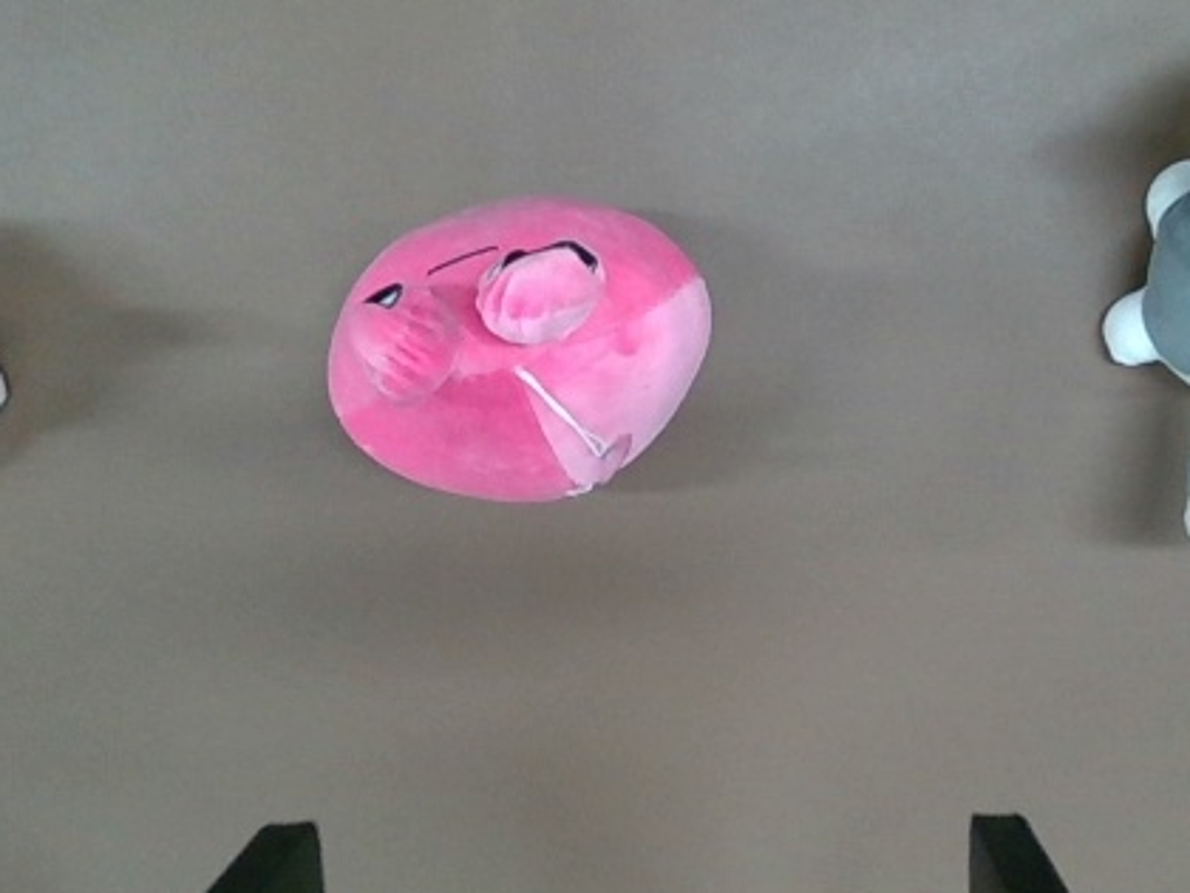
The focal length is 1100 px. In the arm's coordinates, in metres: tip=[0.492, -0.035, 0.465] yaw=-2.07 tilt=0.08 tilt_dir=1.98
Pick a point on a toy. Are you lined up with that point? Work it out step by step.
Toy: pixel (522, 341)
Going straight down, the gripper lands at: (735, 393)
Error right in the picture ≈ -0.080 m
Error up in the picture ≈ 0.047 m
Picture right, in the arm's axes = (cos(yaw), sin(yaw)) = (cos(-2.07), sin(-2.07)) = (-0.479, -0.878)
Picture up, in the arm's axes = (-sin(yaw), cos(yaw)) = (0.878, -0.479)
Move = error right * picture right + error up * picture up = -0.080 * (-0.479, -0.878) + 0.047 * (0.878, -0.479) = (0.080, 0.048) m
Target = tip + move = (0.492, -0.035) + (0.080, 0.048) = (0.572, 0.013) m
Distance to move = sqrt(0.080^2 + 0.048^2) = 0.093 m
Lined up (within 0.02 m)? 0.093 >= 0.02, so no
